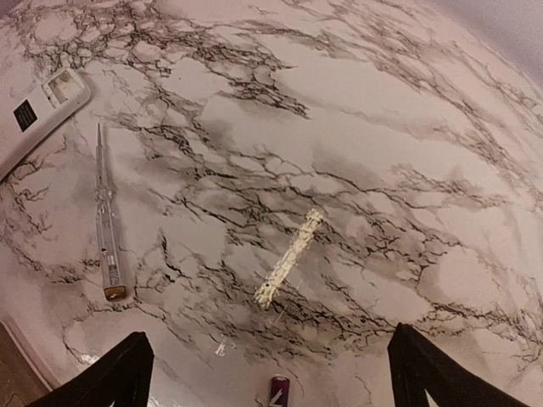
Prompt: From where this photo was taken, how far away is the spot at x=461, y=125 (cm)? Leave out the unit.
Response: 22.7

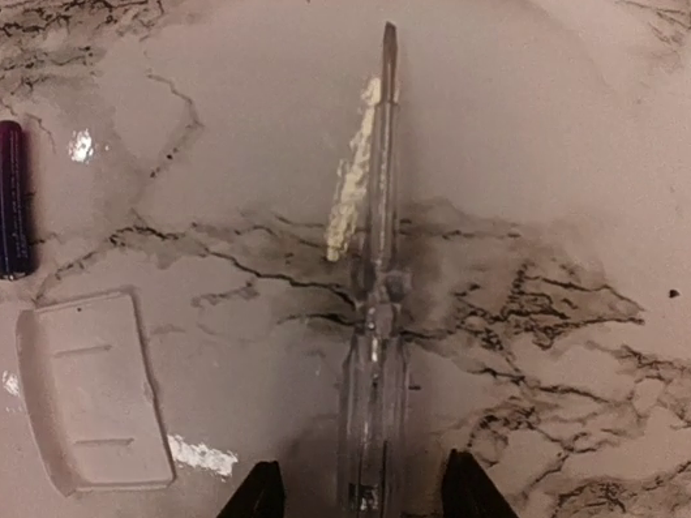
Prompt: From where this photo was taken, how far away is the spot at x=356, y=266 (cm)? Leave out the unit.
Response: 10.0

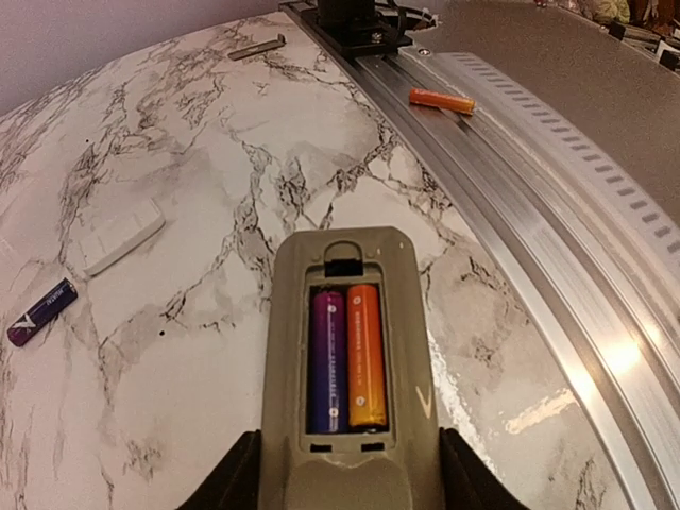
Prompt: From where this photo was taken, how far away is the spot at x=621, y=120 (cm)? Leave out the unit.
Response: 21.2

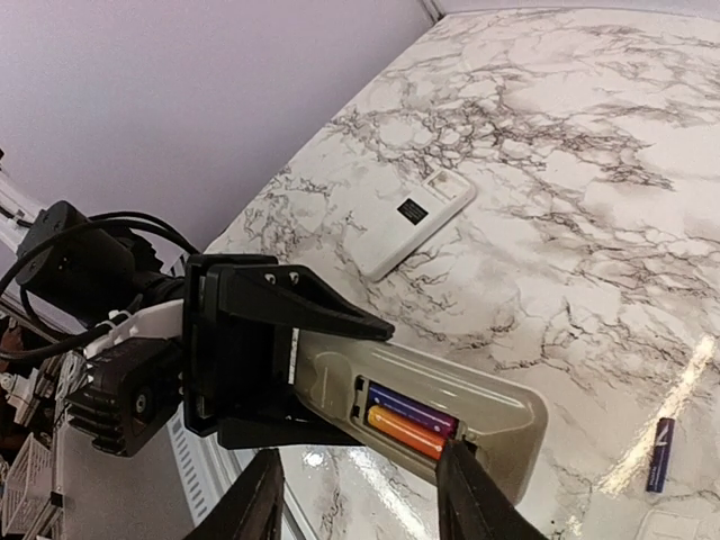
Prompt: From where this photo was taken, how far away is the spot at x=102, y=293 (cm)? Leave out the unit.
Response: 19.3

